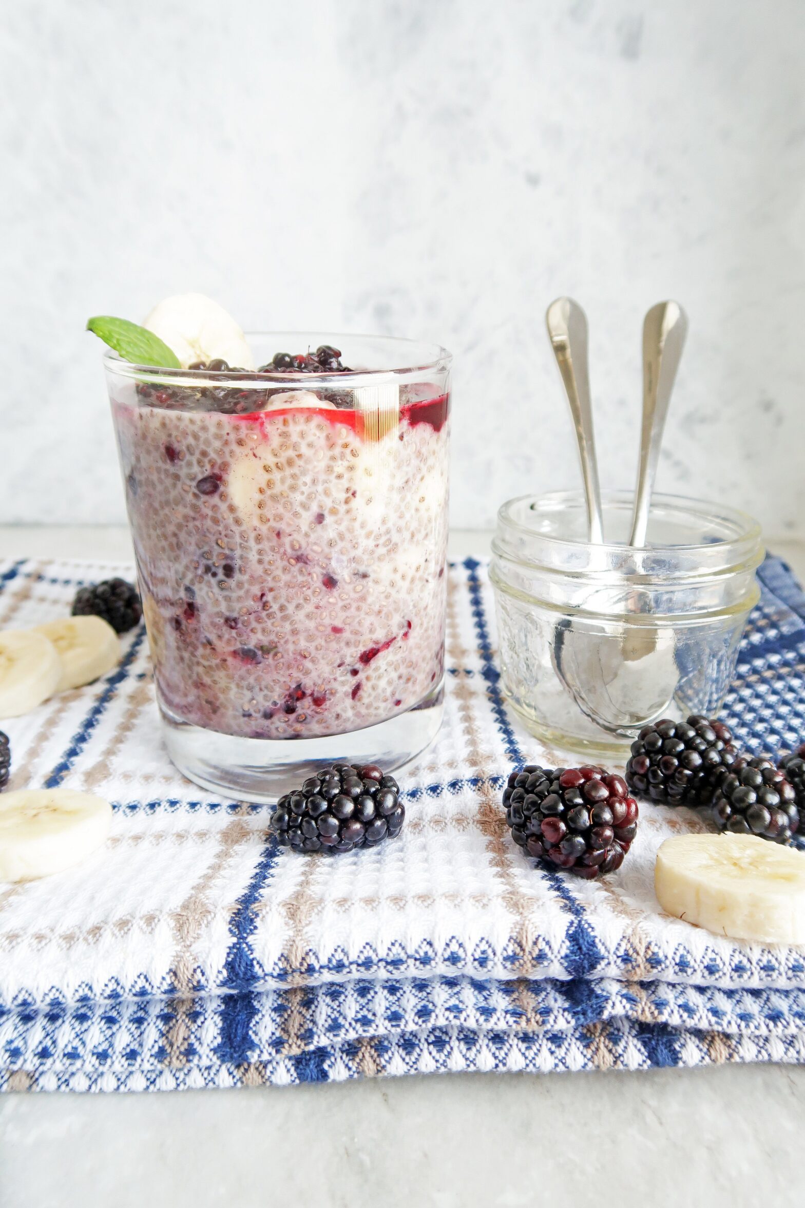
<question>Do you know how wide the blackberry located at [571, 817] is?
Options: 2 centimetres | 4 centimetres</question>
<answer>2 centimetres</answer>
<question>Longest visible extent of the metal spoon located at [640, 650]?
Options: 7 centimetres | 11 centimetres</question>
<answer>11 centimetres</answer>
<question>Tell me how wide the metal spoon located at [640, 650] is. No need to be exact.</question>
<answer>3 centimetres.</answer>
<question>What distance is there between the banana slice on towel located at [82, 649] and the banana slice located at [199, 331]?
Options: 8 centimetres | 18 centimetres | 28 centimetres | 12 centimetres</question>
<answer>12 centimetres</answer>
